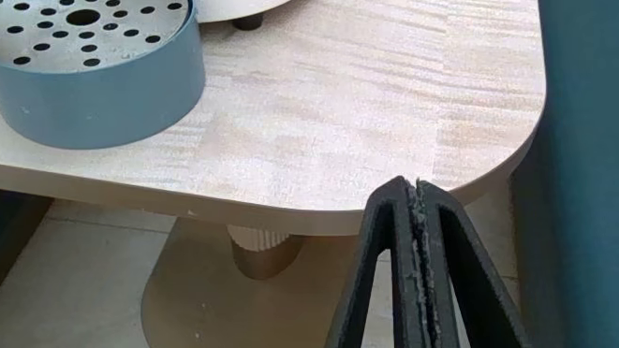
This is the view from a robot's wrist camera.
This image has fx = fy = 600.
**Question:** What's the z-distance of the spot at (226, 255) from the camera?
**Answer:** 118.0 centimeters.

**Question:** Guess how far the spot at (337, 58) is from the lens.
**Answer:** 38.7 centimeters.

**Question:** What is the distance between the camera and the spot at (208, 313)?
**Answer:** 108.8 centimeters.

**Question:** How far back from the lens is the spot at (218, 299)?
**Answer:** 111.0 centimeters.

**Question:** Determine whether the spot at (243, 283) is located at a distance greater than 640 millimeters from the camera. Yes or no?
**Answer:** Yes.

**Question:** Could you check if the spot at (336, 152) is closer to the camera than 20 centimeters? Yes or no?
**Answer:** No.

